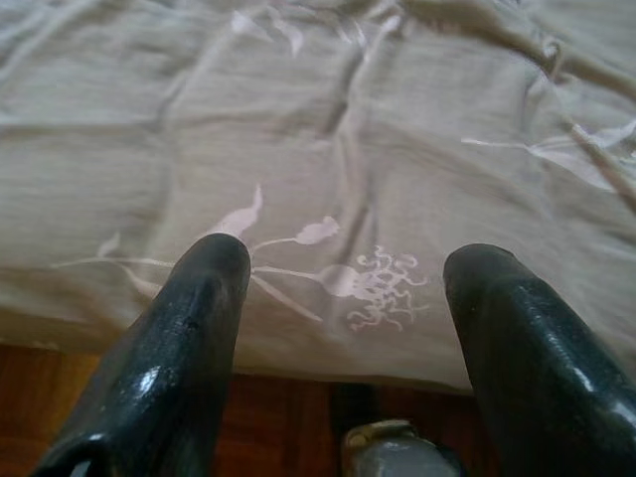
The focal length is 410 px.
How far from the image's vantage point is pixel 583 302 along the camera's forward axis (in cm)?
27.7

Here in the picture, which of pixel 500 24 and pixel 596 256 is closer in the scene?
pixel 596 256

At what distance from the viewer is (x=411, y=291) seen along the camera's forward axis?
28.1cm

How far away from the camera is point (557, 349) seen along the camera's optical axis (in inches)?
2.44

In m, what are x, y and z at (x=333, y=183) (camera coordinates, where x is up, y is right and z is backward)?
(0.041, 0.009, -0.299)

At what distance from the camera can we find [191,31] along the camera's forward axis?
32.7cm

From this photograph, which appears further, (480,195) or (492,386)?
(480,195)

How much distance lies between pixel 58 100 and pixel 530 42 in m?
0.38

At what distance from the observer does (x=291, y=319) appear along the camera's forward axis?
0.29 metres

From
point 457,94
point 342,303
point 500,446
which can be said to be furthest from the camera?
point 457,94

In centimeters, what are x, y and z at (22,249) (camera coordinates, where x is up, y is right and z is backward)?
(-0.9, -21.4, -28.6)

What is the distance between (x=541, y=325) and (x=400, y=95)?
281 millimetres

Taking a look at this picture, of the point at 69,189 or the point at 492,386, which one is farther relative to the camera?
the point at 69,189

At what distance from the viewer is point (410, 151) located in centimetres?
30.4

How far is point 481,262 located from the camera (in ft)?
0.30

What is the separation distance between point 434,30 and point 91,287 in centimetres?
33.5

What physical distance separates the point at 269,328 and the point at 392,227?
0.374 feet

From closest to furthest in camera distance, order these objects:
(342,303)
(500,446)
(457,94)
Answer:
(500,446) < (342,303) < (457,94)

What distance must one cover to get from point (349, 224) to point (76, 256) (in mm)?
198

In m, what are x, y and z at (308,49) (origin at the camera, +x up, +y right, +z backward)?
(0.153, -0.011, -0.325)

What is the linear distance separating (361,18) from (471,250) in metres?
0.30

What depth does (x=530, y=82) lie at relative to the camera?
1.044 feet

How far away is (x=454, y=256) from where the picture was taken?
104mm
